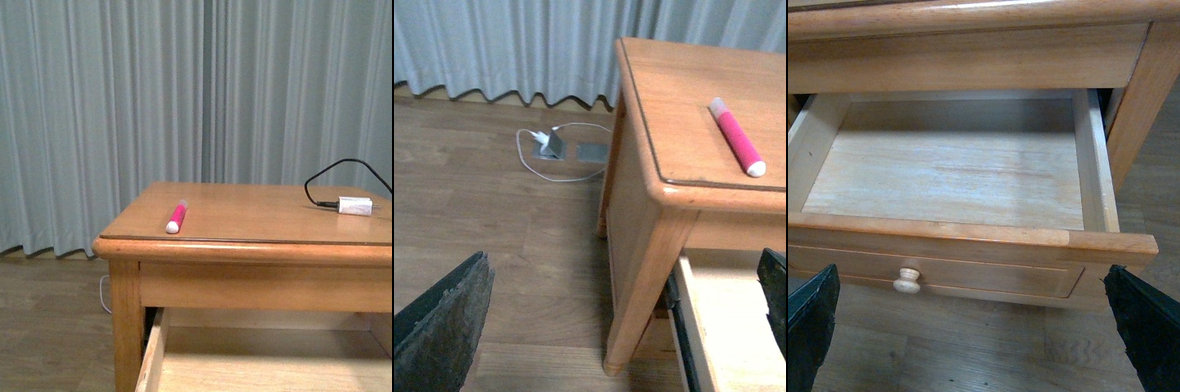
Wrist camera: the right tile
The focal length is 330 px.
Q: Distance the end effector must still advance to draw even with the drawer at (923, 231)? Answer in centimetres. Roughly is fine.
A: about 12 centimetres
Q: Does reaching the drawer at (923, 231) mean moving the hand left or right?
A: left
